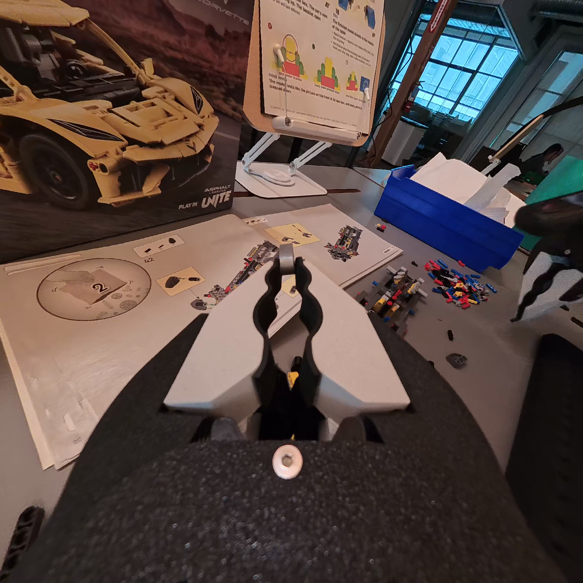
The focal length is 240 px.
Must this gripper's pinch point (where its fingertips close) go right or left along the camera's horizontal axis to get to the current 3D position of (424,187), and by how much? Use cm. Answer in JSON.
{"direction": "right", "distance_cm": 27.4}

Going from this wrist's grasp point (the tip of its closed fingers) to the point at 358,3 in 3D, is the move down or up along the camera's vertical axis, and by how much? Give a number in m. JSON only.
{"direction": "up", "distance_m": 0.478}

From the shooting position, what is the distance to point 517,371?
1.059 feet

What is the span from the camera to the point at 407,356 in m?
0.079

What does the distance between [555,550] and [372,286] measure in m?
0.280

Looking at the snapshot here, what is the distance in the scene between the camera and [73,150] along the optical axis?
0.213 metres

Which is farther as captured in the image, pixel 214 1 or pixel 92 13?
pixel 214 1

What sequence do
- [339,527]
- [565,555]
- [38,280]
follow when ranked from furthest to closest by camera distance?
1. [38,280]
2. [565,555]
3. [339,527]

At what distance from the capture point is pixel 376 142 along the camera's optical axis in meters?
4.149

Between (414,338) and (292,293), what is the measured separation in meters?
0.170

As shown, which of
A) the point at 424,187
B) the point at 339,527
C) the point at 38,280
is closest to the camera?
the point at 339,527

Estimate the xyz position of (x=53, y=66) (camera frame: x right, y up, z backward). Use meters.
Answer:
(-0.174, 0.165, -0.178)

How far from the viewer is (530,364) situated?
1.117 feet

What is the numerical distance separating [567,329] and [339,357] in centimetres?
62.0

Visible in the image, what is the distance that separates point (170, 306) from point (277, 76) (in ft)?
1.230

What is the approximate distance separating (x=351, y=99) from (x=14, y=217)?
541mm

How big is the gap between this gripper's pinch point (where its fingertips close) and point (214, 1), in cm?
28.4

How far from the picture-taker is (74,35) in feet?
0.584

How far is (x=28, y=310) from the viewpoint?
0.647 ft

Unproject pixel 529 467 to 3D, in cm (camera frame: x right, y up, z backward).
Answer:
(20.3, -15.0, -20.8)

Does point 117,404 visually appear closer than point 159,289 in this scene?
Yes

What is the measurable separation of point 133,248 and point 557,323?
2.317 ft

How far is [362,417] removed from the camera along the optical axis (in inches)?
2.47

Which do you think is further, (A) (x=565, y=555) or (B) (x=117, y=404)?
(A) (x=565, y=555)

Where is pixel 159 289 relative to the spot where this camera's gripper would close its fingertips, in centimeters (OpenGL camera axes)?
(-13.3, -1.2, -9.4)

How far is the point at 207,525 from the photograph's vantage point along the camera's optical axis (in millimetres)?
41

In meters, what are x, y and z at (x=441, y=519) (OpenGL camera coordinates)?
(0.026, -0.040, -0.042)
